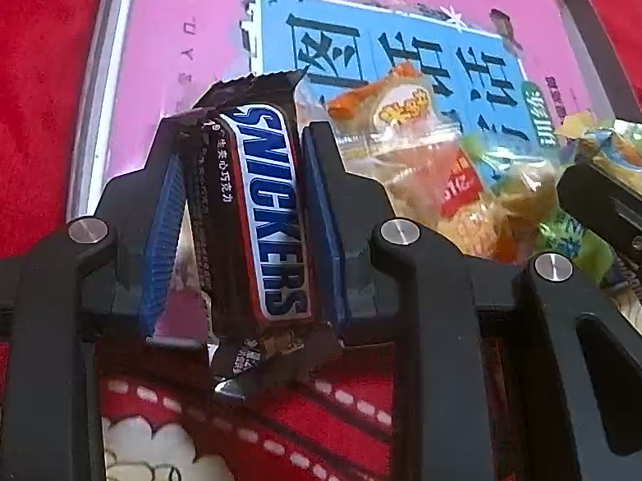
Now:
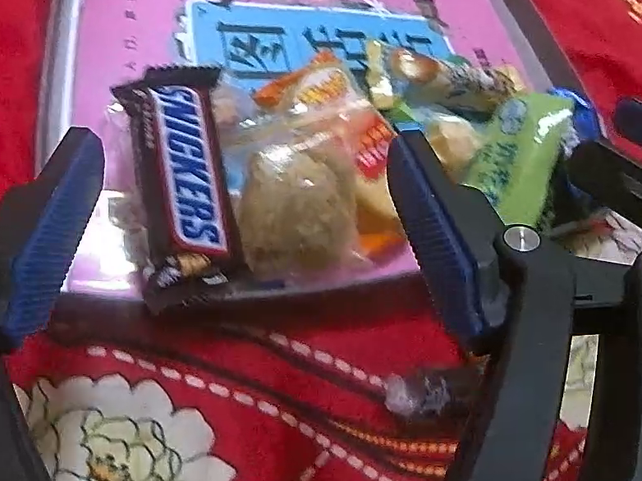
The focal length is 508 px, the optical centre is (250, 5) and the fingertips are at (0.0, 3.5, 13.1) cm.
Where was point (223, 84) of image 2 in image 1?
[298, 92]
